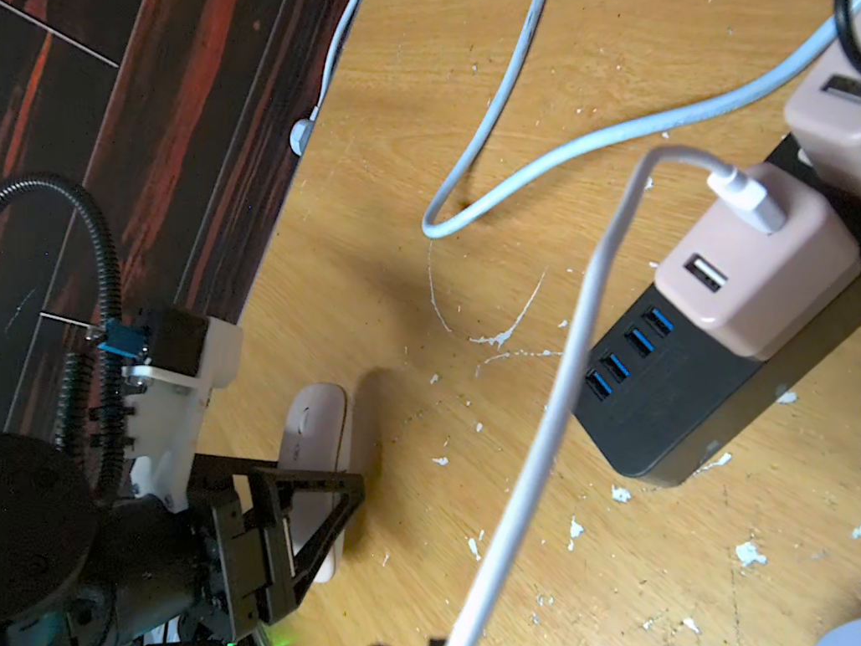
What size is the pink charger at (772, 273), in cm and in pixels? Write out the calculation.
Actual size ≈ 4.5 cm
Edge pixels: (706, 212), (816, 313)
Apparent size = √((816 − 706)² + (313 − 212)²) = 149 px
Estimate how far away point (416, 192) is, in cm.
38.6
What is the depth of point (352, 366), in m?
0.397
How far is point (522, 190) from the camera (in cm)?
31.2
